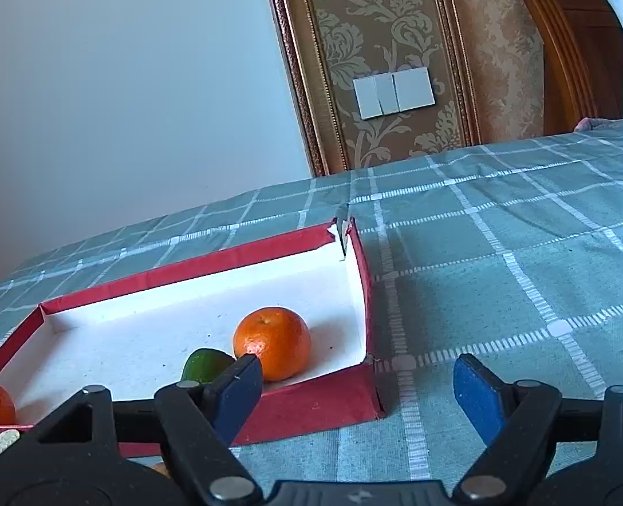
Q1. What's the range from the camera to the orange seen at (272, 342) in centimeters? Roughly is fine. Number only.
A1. 23

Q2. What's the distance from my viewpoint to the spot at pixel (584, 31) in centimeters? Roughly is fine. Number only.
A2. 85

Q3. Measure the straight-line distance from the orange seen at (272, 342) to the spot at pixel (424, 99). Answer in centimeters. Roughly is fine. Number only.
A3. 82

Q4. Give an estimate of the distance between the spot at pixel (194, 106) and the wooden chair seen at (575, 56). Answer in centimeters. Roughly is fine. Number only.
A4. 92

